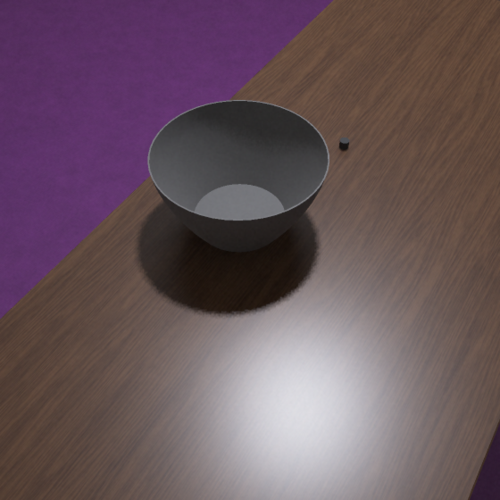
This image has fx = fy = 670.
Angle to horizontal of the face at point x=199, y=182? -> Roughly 60°
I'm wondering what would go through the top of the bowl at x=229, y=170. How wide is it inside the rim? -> Roughly 10 inches
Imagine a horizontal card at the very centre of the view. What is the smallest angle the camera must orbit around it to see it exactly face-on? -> Roughly 41°
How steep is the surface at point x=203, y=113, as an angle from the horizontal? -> Roughly 78°
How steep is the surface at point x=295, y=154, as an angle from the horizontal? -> Roughly 66°
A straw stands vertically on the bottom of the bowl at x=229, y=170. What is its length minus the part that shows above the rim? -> Roughly 5 inches
